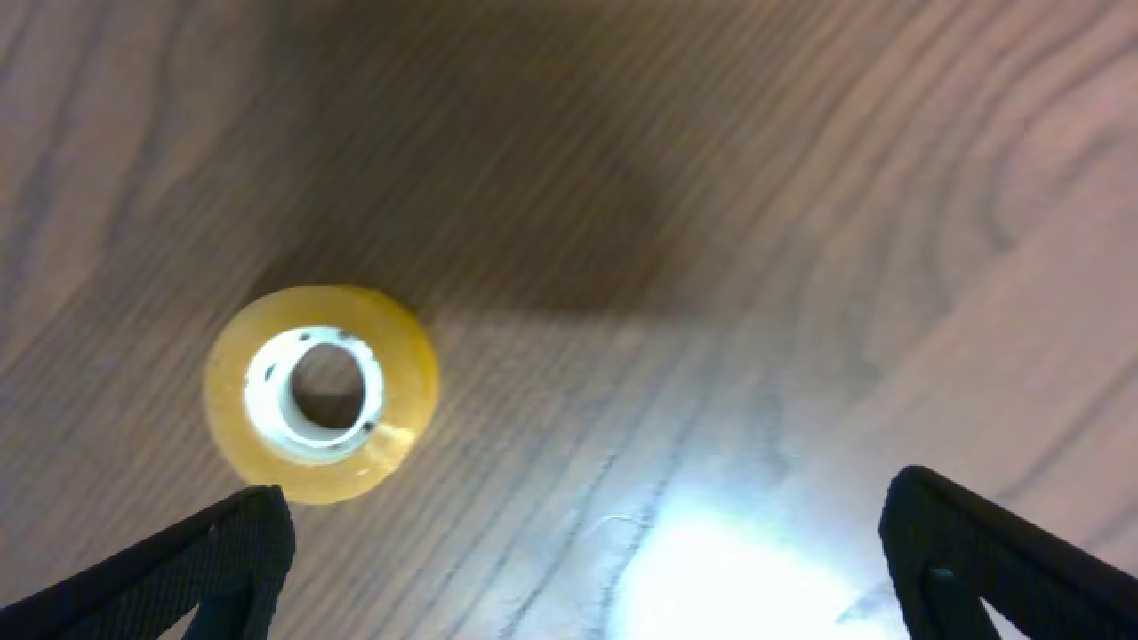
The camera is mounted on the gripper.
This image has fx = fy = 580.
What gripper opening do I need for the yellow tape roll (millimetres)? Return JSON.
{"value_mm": 57}
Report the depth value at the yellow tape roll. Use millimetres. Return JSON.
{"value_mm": 145}
